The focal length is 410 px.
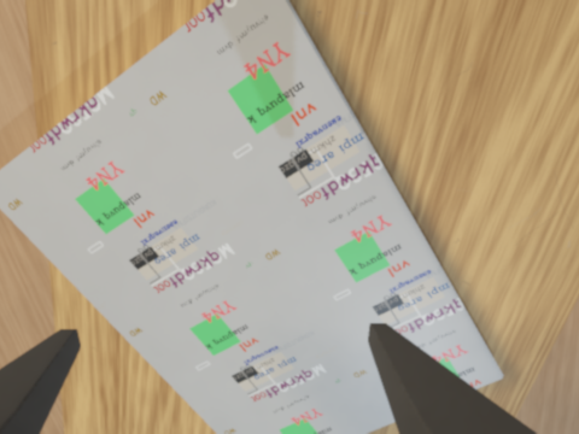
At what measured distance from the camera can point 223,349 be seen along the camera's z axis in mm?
204

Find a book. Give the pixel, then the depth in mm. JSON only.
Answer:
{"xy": [241, 229], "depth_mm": 178}

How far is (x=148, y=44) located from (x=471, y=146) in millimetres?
137

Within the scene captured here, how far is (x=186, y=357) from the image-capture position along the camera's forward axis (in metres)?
0.206

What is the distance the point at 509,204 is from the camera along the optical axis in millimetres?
188

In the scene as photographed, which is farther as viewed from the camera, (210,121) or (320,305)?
(320,305)

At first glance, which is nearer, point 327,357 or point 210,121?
point 210,121

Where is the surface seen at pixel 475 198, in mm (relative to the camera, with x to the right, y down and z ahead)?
(81, -8, 187)

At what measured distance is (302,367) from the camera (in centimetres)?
21.0

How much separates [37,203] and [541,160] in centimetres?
21.5

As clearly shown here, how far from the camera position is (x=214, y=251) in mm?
182

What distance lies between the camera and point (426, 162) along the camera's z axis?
180 mm

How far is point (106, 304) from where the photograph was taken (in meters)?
0.192

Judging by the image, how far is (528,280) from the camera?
8.04 inches

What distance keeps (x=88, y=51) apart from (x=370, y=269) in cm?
15.0

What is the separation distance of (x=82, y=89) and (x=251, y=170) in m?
0.077

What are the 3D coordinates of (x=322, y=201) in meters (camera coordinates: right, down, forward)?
(0.014, -0.006, 0.174)
